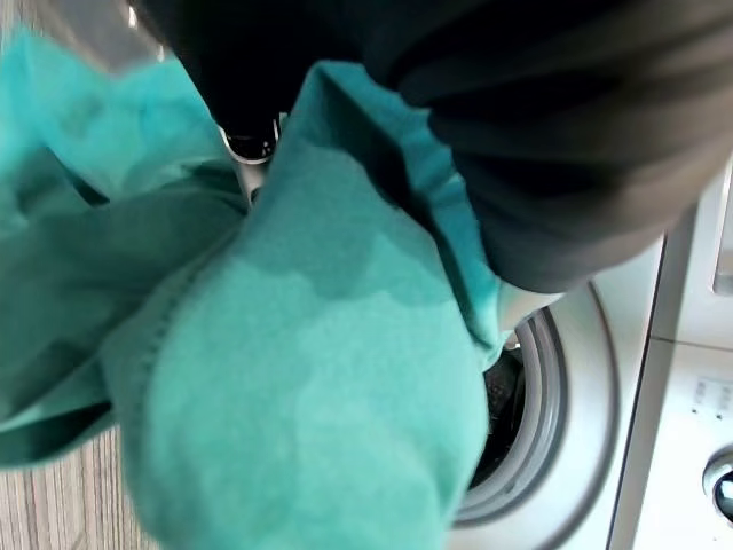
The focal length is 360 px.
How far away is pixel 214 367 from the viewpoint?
0.094 metres

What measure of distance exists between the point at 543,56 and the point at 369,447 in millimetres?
91

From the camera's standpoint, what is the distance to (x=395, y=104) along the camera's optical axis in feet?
0.254

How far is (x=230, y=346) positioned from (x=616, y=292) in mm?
302

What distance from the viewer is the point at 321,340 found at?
0.096 meters

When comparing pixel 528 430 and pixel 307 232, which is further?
pixel 528 430

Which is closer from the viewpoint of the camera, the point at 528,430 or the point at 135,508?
the point at 135,508

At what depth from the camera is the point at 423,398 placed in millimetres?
101

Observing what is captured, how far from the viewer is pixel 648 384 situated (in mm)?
280

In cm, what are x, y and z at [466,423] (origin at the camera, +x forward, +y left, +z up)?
(10.6, -2.7, -3.7)

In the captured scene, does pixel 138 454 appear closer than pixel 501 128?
No

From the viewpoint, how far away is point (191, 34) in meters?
0.075

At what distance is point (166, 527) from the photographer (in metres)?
0.096

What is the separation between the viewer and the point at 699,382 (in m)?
0.262

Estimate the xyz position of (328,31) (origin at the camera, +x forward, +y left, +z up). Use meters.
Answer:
(0.070, 0.009, 0.052)

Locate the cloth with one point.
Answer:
(286, 377)

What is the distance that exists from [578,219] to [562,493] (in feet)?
1.128

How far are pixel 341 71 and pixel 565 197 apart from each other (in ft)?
0.169
